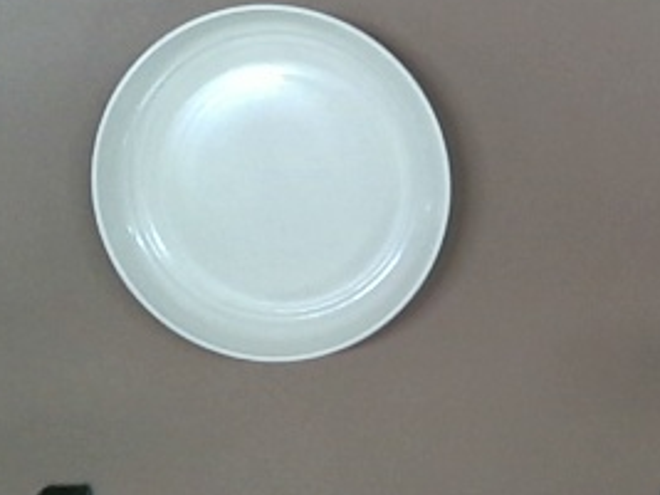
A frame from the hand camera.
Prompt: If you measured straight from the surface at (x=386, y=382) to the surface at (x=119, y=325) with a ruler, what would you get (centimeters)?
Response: 16.2 centimeters

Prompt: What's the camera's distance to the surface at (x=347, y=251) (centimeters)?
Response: 55.4 centimeters

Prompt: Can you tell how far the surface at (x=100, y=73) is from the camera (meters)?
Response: 0.560 meters

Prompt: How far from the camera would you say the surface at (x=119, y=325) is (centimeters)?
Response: 59.1 centimeters

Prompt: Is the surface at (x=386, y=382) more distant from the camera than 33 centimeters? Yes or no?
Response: yes

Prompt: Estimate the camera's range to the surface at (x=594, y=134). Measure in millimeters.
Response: 524 millimeters

